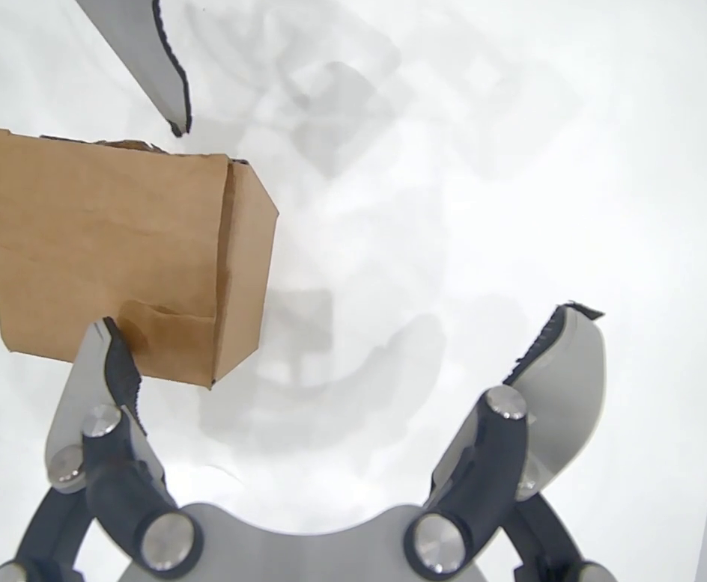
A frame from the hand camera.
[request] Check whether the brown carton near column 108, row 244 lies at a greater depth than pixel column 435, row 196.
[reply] no
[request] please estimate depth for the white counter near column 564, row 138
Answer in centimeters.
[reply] Depth: 21 centimeters.
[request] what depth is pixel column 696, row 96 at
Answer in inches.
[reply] 8 inches from the camera.
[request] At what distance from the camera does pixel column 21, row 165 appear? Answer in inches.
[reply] Estimated at 4 inches.
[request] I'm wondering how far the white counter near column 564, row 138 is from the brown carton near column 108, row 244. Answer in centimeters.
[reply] About 23 centimeters apart.
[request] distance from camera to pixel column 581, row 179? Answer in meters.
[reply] The camera is 0.21 meters from pixel column 581, row 179.
